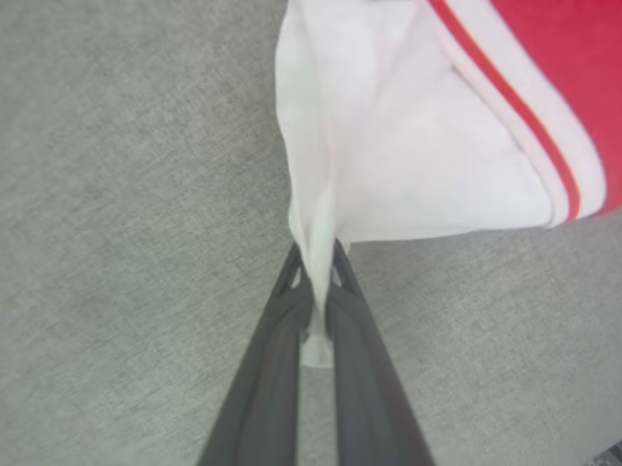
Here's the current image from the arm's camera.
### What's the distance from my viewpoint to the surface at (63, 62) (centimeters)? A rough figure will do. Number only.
12

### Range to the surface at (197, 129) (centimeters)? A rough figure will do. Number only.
12

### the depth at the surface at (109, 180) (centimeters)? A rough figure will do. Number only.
12

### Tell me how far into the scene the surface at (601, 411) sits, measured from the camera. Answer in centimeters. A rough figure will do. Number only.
15

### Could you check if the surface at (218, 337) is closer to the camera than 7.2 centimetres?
no

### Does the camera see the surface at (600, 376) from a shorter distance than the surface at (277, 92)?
no

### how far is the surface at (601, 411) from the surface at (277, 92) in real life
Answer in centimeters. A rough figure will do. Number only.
22

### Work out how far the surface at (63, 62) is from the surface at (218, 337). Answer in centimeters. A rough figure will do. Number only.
12

